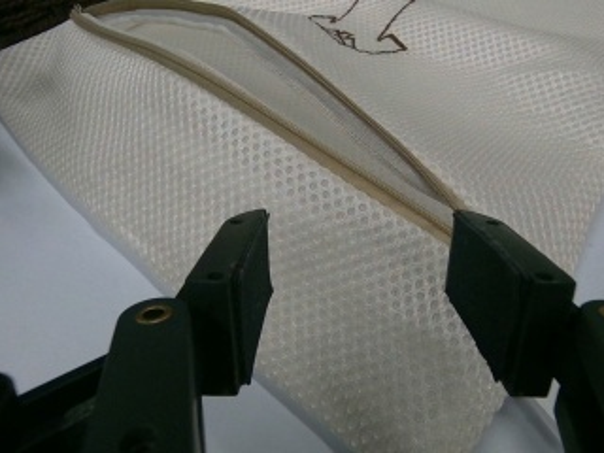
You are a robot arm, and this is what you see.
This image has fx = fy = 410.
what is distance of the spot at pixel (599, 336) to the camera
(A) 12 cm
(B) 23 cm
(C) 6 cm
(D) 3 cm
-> C
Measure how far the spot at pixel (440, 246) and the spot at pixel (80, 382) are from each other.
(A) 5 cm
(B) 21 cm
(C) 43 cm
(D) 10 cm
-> D
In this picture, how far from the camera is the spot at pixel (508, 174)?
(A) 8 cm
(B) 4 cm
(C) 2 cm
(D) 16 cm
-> D
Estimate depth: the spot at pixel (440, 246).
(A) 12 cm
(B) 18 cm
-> A
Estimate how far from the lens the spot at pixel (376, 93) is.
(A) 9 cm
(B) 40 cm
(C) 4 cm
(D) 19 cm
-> D
